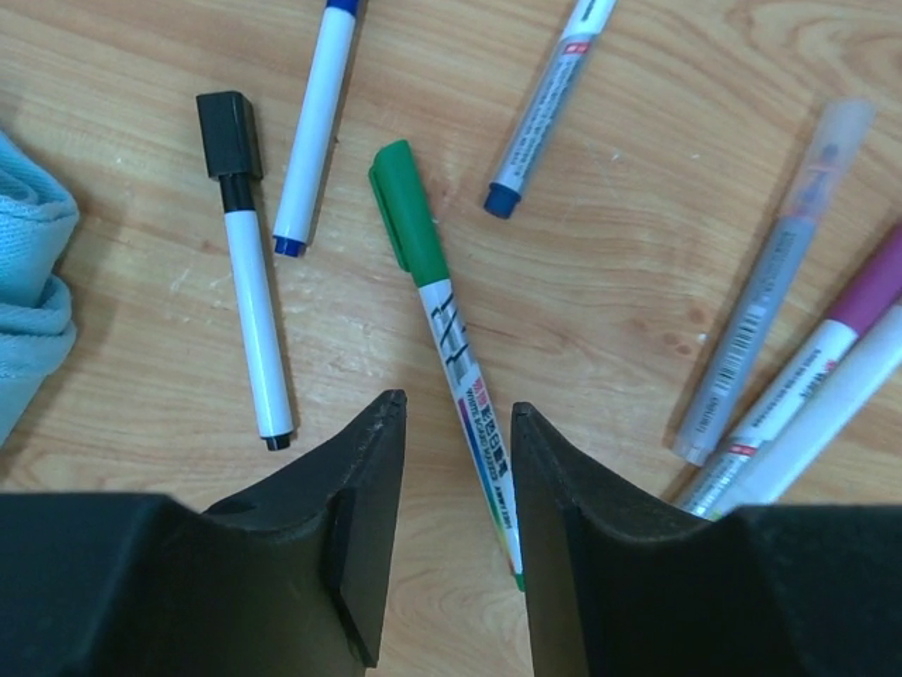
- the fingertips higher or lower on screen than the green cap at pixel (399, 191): Lower.
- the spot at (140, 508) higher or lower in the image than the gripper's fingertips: Lower.
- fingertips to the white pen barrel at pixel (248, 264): 3 inches.
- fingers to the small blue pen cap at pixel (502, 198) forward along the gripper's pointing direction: 2 inches.
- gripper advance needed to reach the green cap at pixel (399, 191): 2 inches.
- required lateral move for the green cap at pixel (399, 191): Left.
